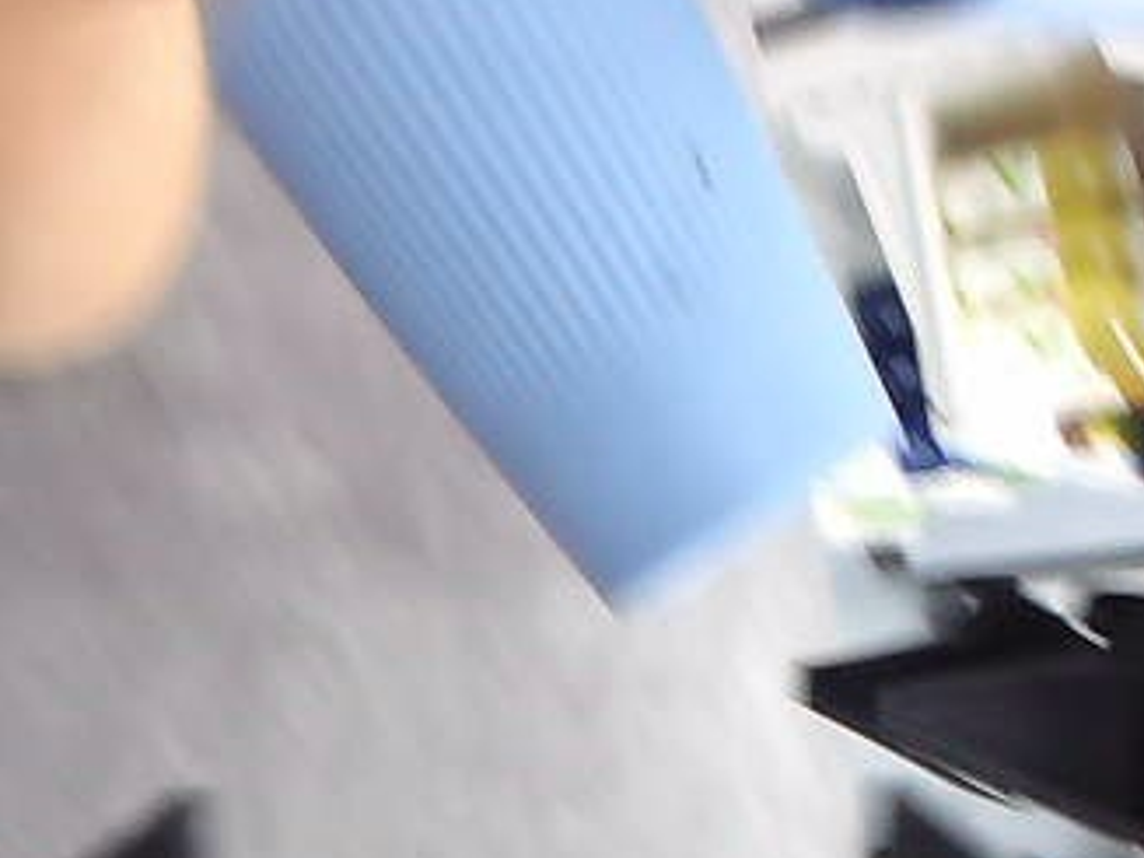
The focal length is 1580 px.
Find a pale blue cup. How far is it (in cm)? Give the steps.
Location: (467, 54)
Edges: (372, 301), (740, 85)
Size in pixels = sqrt((740 - 372)**2 + (301 - 85)**2) = 427 px
Physical size ~ 6.7 cm
Distance = focal length * physical size / size in pixels = 1580 * 6.7 / 427 = 24.8 cm
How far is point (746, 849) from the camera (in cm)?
70.5
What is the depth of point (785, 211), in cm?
25.6
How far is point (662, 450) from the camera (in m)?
0.247
